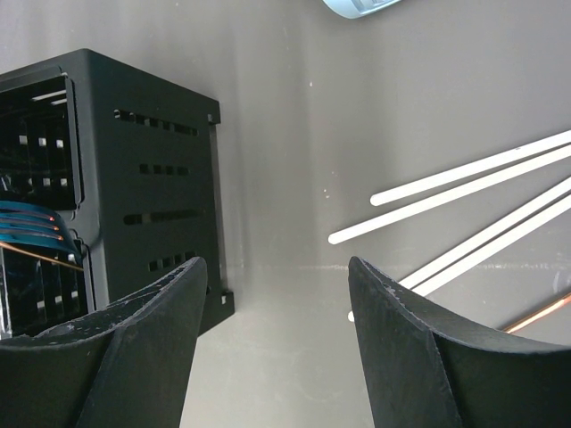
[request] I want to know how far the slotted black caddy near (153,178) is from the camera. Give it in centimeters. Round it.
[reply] 23 cm
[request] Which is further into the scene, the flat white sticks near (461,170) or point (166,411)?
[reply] the flat white sticks near (461,170)
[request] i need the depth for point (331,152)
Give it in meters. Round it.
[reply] 0.27 m
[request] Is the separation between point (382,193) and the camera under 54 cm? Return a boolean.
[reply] true
